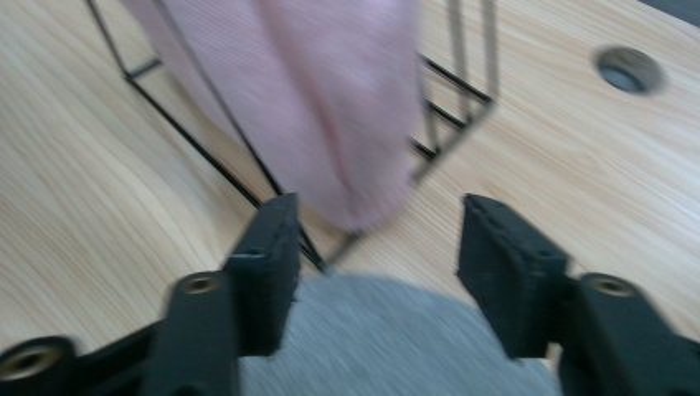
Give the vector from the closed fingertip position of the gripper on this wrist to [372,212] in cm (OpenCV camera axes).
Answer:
(0.3, 0.1, 6.6)

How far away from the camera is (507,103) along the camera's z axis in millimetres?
241

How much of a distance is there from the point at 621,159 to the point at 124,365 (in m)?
0.268

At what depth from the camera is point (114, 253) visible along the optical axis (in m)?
0.186

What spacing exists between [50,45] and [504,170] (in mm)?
324

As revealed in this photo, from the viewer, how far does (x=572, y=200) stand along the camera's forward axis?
0.680 ft

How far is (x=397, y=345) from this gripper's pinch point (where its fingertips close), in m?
0.081

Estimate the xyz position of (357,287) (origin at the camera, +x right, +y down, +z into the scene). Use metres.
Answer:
(0.004, 0.044, 0.175)

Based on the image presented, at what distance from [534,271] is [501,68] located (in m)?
0.229

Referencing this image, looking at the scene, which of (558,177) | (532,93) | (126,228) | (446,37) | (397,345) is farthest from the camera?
(446,37)

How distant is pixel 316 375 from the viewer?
158mm

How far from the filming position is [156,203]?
0.200 m

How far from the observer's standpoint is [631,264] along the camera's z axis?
0.190 meters

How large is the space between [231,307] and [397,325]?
0.119 meters

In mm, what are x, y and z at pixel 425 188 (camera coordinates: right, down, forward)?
(44, -5, 208)

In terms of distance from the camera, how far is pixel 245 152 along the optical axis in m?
0.217

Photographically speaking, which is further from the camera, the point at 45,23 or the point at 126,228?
the point at 45,23

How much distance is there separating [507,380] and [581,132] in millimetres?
164

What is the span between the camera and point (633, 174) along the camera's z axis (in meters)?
0.217

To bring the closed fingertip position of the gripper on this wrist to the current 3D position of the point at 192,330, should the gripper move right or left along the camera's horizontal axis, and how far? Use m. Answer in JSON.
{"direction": "left", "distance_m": 0.034}

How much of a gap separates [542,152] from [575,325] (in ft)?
0.609

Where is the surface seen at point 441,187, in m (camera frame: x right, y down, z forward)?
(0.054, -0.006, 0.209)

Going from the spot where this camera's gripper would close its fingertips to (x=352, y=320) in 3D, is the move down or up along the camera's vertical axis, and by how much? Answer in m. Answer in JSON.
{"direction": "down", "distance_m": 0.051}

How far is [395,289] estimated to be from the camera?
17.5 centimetres

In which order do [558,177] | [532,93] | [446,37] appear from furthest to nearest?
[446,37]
[532,93]
[558,177]

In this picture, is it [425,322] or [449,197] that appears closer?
[425,322]

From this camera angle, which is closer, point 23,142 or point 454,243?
point 454,243
